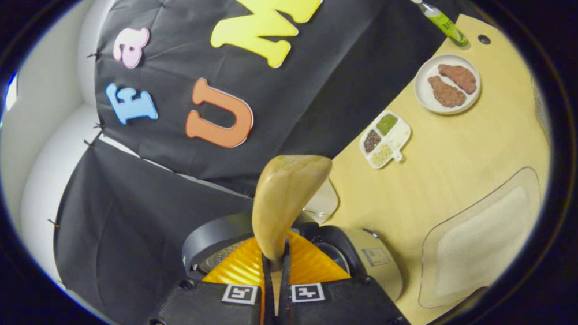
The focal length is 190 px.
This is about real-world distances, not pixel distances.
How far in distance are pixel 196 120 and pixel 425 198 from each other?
822 millimetres

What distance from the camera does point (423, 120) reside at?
1.249ft

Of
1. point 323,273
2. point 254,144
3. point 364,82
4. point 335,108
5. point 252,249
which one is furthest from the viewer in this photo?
point 254,144

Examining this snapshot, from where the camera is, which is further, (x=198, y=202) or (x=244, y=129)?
(x=198, y=202)

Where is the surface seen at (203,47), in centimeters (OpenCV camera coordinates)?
(-29.0, -46.5, 48.4)

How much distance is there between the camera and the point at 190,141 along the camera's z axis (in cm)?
74.5

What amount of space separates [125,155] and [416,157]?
120.5cm

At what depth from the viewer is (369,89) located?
0.564 meters

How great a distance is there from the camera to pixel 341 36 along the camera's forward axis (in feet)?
1.447

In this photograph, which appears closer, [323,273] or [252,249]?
[323,273]

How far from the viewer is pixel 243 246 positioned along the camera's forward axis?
113mm

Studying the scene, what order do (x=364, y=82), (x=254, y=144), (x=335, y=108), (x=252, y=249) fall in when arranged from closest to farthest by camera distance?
(x=252, y=249)
(x=364, y=82)
(x=335, y=108)
(x=254, y=144)

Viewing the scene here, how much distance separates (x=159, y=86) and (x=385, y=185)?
35.54 inches

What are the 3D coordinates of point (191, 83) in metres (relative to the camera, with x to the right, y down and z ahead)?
(-0.366, -0.345, 0.580)

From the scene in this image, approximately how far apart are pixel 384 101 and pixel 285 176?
66.9 cm

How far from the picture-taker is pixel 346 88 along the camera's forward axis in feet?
1.883

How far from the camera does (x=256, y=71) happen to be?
1.842 ft

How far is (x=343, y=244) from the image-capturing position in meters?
0.264

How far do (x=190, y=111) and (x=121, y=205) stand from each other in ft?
2.817

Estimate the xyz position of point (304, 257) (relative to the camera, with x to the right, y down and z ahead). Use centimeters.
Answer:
(1.0, 6.6, 10.0)

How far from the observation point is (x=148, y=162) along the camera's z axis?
2.422 ft

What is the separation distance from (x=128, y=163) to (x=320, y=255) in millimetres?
1063

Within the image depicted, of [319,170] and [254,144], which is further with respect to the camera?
[254,144]
